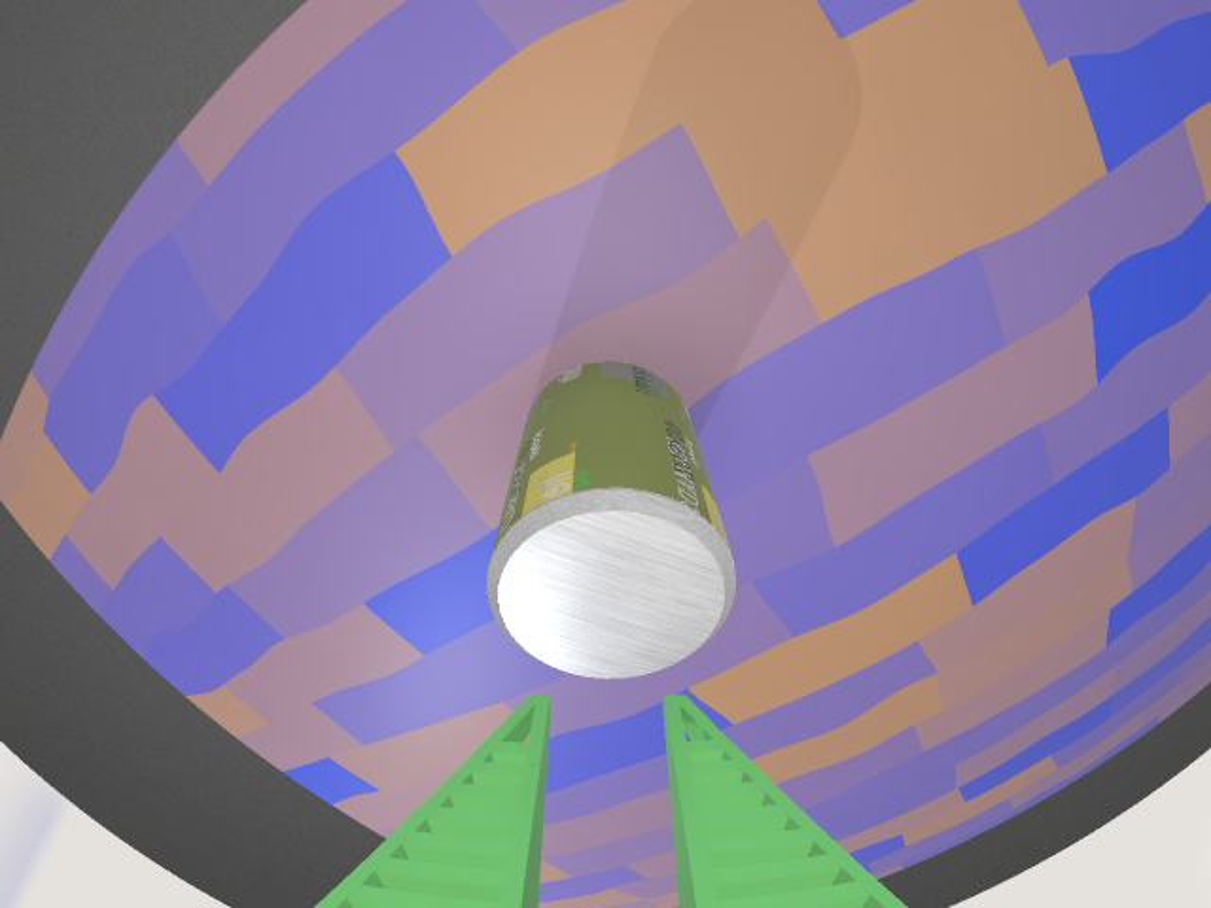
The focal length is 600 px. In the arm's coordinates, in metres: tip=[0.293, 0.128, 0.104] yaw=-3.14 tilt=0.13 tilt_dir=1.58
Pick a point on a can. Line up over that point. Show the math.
Can: at (610, 530)
Where the gripper would land: (605, 567)
Error right in the image ≈ 0.001 m
Error up in the image ≈ 0.013 m
Image right, in the arm's axes = (cos(yaw), sin(yaw)) = (cos(-3.14), sin(-3.14)) = (-1.000, -0.002)
Image up, in the arm's axes = (-sin(yaw), cos(yaw)) = (0.002, -1.000)
Move = error right · image right + error up · image up = 0.001 · (-1.000, -0.002) + 0.013 · (0.002, -1.000) = (-0.001, -0.013) m
Goal = tip + move = (0.293, 0.128) + (-0.001, -0.013) = (0.292, 0.115) m
Distance to move = √((-0.001)² + (-0.013)²) = 0.013 m
Lined up already (within 0.02 m)? 0.013 < 0.02, so yes
